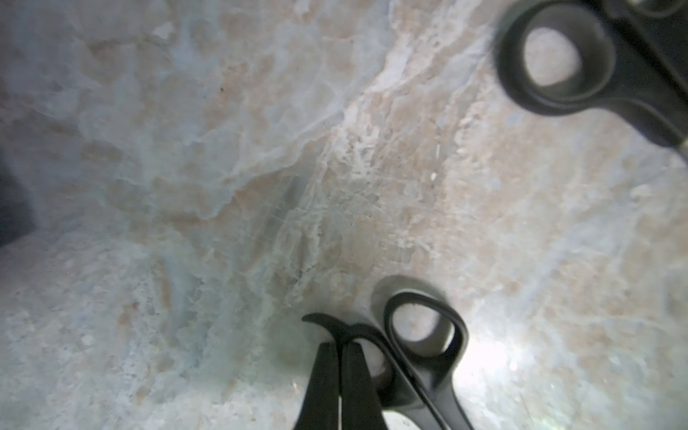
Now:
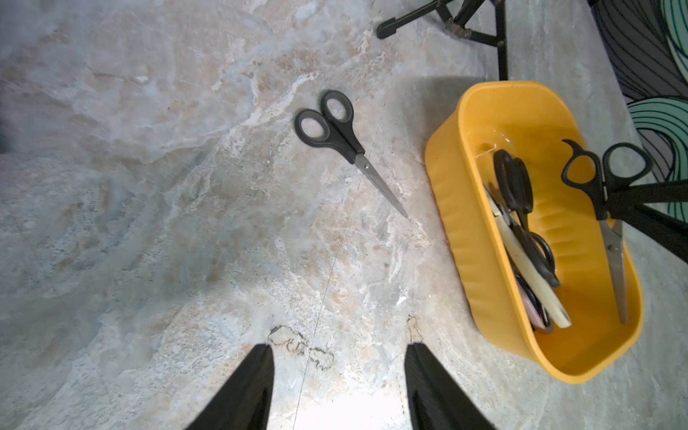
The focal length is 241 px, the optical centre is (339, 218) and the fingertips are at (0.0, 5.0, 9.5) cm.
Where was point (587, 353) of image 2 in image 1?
out of view
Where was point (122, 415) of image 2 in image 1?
out of view
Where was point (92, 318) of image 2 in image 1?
out of view
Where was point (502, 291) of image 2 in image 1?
out of view
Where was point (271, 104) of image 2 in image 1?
[433, 15]
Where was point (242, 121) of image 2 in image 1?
[368, 83]
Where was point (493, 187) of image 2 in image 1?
out of view
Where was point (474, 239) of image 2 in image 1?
out of view
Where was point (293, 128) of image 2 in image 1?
[492, 73]
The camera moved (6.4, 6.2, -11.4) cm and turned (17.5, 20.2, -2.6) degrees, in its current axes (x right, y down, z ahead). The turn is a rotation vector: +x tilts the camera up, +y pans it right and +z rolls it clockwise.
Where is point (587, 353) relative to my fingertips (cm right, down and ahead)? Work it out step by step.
Match in image 1: out of view, so can't triangulate
Depth ≈ 20.9 cm
Right of the camera ≈ 21.6 cm
Down from the camera ≈ 10.9 cm
Offset = (right, down, depth) - fingertips = (21.6, 10.9, 20.9) - (0.0, 5.0, 9.5) = (21.6, 5.9, 11.4) cm
Between the fingers? no
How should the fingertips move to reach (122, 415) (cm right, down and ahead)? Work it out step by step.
Match in image 1: out of view, so can't triangulate
Depth ≈ 15.1 cm
Right of the camera ≈ -13.7 cm
Down from the camera ≈ 11.6 cm
Offset = (right, down, depth) - fingertips = (-13.7, 11.6, 15.1) - (0.0, 5.0, 9.5) = (-13.7, 6.6, 5.6) cm
Between the fingers? no
